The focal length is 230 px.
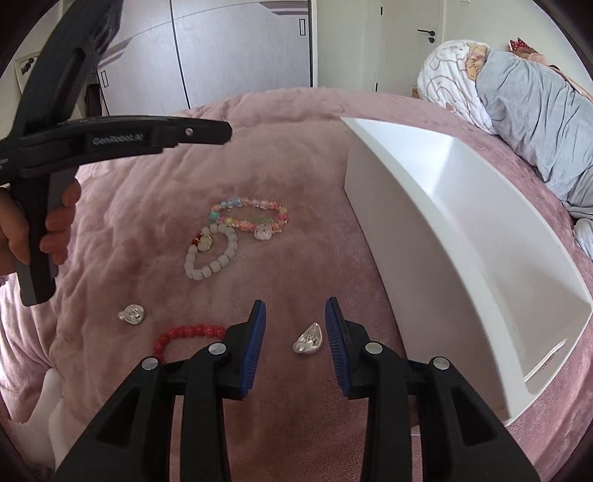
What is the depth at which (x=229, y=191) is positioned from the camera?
0.273 metres

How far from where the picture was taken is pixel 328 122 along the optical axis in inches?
16.01

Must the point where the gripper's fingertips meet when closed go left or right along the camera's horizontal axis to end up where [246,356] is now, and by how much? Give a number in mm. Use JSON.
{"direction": "left", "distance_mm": 19}

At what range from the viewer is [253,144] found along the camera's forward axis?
0.342 metres

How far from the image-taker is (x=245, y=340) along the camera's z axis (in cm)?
8.4

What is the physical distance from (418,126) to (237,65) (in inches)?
54.22

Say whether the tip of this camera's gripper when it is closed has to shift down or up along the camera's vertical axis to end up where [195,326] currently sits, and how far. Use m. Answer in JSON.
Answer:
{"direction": "down", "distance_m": 0.031}

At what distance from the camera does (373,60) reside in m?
1.705

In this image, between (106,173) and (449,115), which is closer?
(106,173)

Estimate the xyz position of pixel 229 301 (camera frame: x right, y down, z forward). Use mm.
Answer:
(-57, 47, 187)

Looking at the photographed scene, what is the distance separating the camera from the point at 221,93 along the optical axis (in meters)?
1.283

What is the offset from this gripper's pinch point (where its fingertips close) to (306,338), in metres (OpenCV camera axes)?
(0.007, 0.032, 0.031)

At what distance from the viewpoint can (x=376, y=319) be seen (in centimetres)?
16.9

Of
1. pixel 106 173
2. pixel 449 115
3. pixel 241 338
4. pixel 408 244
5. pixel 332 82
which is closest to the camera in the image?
pixel 241 338

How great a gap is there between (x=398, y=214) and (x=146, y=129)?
159 millimetres

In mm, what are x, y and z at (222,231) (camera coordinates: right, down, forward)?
(-80, -17, 240)

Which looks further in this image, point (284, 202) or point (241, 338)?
point (284, 202)

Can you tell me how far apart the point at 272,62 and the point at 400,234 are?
166.4 cm

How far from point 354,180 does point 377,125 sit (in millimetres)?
76

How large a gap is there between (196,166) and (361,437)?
37.8 centimetres

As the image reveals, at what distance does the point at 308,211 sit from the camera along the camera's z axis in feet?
0.825

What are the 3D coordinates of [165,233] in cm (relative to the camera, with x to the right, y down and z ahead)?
(-15.5, -1.6, 23.9)

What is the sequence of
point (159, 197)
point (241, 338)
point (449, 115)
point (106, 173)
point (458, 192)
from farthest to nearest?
point (449, 115), point (106, 173), point (159, 197), point (458, 192), point (241, 338)

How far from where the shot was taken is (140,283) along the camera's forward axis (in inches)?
7.82

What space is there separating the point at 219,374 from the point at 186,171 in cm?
31.8

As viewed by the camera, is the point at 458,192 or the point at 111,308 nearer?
the point at 111,308

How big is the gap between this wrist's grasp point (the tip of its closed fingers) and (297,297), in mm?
57
